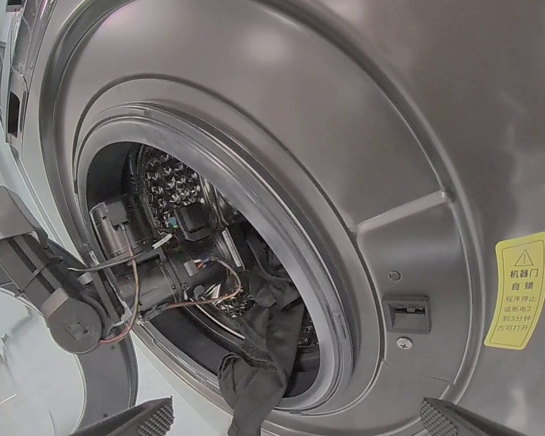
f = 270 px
From the look of it, the spot at pixel (287, 241) is 126 mm from the camera.
From the look of it, the spot at pixel (326, 170) is 106 mm from the camera.
The spot at pixel (458, 223) appears at a camera distance of 79 mm.
From the viewpoint of this photo, the spot at pixel (452, 103) is 66 mm away.
